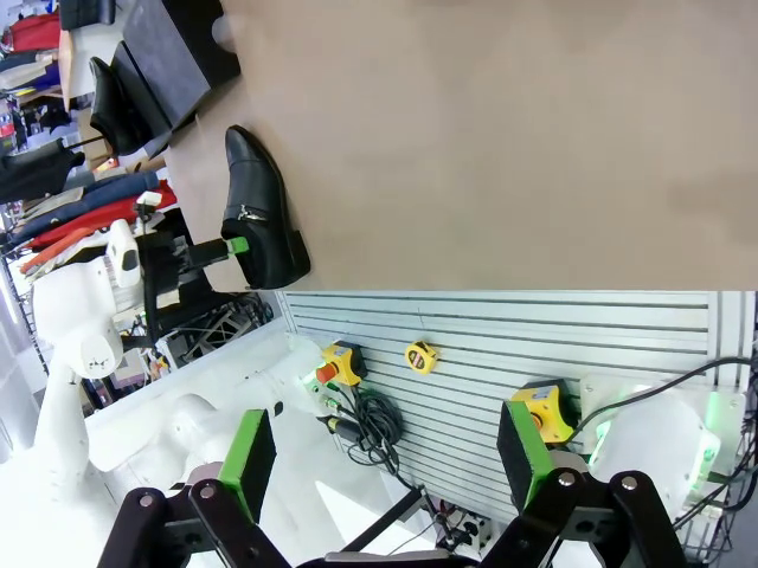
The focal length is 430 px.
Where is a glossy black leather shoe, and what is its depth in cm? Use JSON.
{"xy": [256, 215], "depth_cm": 62.2}
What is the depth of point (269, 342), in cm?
217.5
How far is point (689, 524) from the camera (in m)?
0.470
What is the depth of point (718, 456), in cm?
40.5
